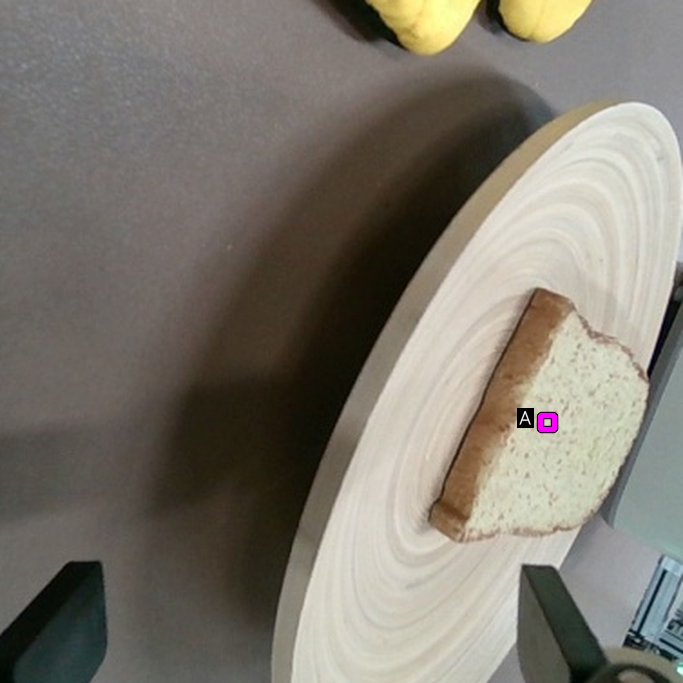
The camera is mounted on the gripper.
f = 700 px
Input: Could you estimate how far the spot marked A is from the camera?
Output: roughly 32.4 cm
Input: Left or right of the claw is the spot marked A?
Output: right
